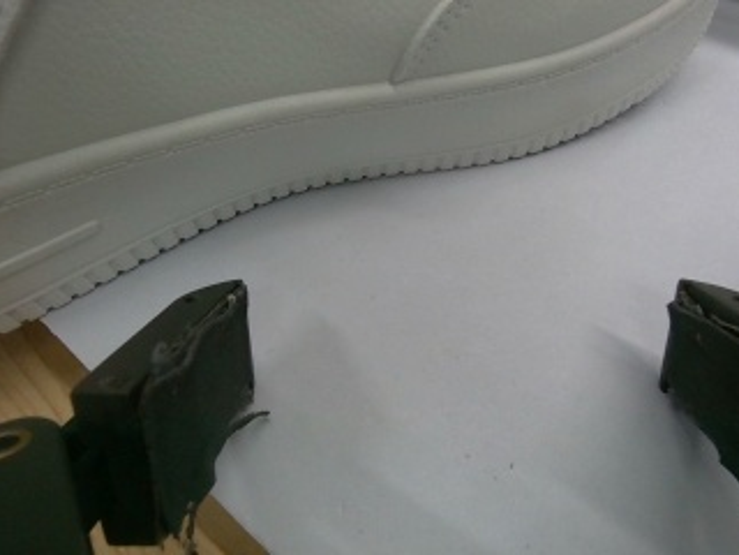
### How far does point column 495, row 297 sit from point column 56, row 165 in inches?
3.7

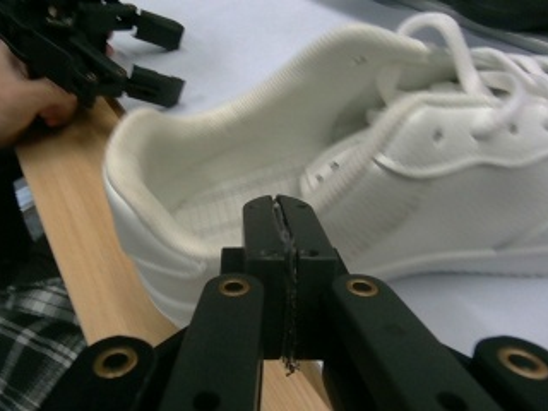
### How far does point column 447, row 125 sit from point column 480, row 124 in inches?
0.9

